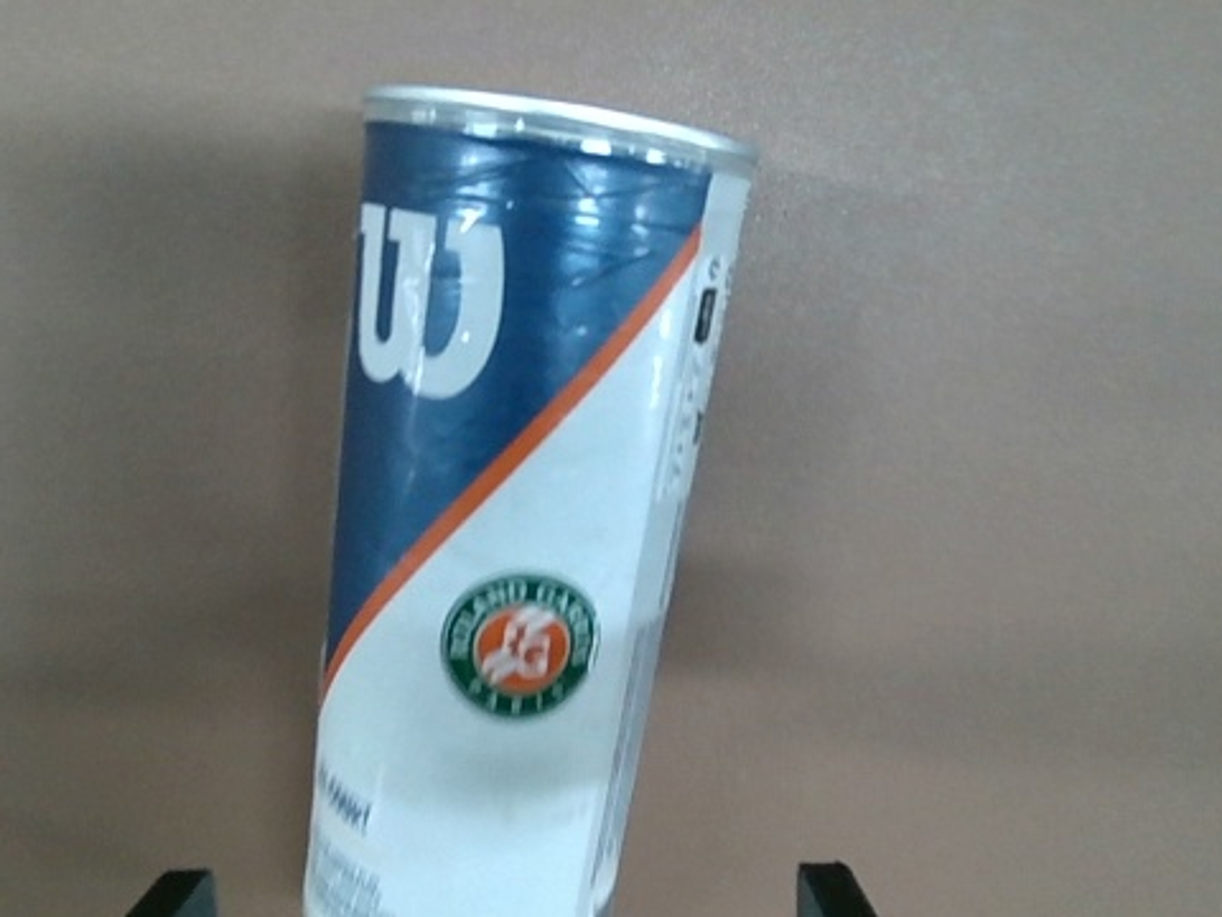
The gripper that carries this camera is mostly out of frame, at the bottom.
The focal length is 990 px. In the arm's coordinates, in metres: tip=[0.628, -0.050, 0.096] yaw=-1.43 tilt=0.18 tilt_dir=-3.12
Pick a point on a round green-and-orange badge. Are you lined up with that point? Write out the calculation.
Round green-and-orange badge: pixel (520, 645)
Going straight down, the gripper lands at: (520, 780)
Gap right in the image ≈ 0.001 m
Gap up in the image ≈ 0.029 m
Image right, in the arm's axes = (cos(yaw), sin(yaw)) = (cos(-1.43), sin(-1.43)) = (0.140, -0.990)
Image up, in the arm's axes = (-sin(yaw), cos(yaw)) = (0.990, 0.140)
Move = gap right * image right + gap up * image up = 0.001 * (0.140, -0.990) + 0.029 * (0.990, 0.140) = (0.029, 0.003) m
Goal = tip + move = (0.628, -0.050) + (0.029, 0.003) = (0.657, -0.047) m
Distance to move = sqrt(0.029^2 + 0.003^2) = 0.029 m
Lined up (within 0.02 m)? 0.029 >= 0.02, so no
